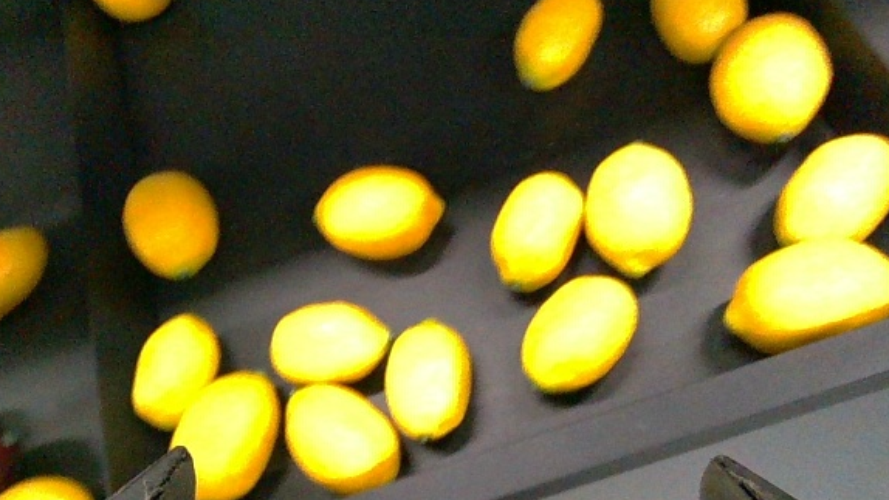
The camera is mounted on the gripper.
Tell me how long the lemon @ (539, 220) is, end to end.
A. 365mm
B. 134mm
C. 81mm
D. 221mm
C
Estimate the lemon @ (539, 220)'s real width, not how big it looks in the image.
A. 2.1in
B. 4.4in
A
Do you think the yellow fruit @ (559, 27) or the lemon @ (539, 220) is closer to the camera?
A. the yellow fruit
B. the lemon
B
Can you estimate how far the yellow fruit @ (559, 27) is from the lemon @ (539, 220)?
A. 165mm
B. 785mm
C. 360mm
A
